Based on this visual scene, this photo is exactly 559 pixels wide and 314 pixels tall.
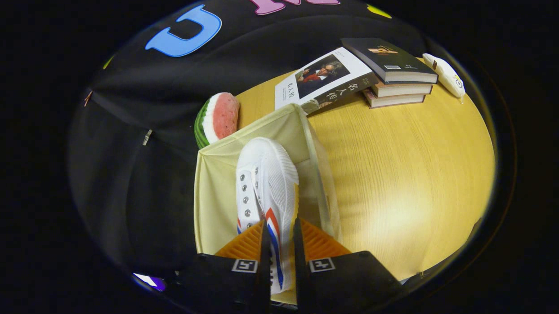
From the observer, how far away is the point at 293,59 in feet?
1.708

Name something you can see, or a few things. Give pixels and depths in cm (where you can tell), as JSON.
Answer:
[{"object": "watermelon slice", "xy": [219, 117], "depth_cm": 40.5}, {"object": "pale yellow storage box", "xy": [217, 189], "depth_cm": 25.9}, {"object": "clear panel", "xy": [323, 185]}, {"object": "white shoe", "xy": [266, 185], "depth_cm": 13.9}, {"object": "portrait cover", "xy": [324, 79], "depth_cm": 27.8}, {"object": "light wooden table", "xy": [396, 176], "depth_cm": 21.4}]

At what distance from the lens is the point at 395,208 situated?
193 mm

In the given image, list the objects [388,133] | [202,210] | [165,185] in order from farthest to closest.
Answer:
[165,185]
[388,133]
[202,210]

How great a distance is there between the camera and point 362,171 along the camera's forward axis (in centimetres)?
25.6

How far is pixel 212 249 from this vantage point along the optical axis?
0.185m

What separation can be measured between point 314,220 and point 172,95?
86.7 cm

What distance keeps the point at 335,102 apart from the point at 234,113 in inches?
12.52

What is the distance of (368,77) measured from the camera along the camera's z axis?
204 millimetres

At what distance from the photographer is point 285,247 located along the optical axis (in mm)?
110

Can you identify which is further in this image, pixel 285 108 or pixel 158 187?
pixel 158 187

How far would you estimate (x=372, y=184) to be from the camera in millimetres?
236

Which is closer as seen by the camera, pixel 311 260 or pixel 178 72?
pixel 311 260

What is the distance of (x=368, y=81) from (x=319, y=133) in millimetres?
181

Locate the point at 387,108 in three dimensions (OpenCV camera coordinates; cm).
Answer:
(25.6, -13.7, 26.5)

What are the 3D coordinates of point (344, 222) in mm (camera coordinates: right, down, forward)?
(124, 142, 236)

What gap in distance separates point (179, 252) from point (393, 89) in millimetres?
1279

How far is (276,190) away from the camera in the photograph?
0.444ft
